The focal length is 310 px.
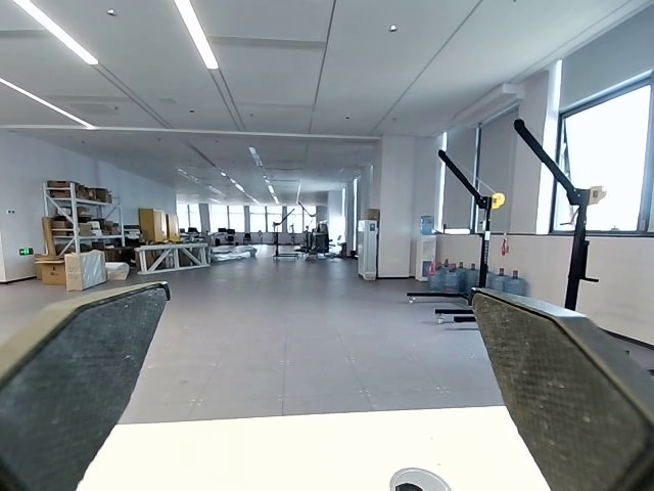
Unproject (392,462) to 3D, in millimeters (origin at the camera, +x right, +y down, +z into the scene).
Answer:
(67, 197, 314)

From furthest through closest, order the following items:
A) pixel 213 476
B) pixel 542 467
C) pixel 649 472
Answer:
pixel 213 476 → pixel 542 467 → pixel 649 472

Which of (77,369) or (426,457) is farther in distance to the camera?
(426,457)

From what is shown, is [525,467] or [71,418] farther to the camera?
[525,467]

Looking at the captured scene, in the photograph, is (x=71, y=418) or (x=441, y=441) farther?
(x=441, y=441)

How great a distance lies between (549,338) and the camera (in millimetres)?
65

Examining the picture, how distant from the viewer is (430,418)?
1.252ft

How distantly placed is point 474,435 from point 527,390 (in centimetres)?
34.5

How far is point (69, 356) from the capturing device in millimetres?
61

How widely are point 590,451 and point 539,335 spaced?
23 millimetres

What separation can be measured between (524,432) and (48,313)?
11.0 centimetres

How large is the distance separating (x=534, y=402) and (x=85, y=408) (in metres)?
0.099

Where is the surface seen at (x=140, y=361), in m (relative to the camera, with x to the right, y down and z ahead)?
(-0.053, 0.027, 0.089)

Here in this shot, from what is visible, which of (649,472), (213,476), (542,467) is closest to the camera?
(649,472)

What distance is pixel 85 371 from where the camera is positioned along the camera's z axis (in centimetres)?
6.6

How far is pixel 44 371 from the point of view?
5.5 centimetres

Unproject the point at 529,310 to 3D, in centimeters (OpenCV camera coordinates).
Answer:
(4.7, 1.0, 7.1)

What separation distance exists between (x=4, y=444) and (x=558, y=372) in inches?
3.95

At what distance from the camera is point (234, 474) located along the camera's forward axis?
0.987 ft

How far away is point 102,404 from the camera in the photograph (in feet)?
0.235

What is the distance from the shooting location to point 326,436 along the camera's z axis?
0.351 metres

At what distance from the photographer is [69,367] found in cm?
6.1
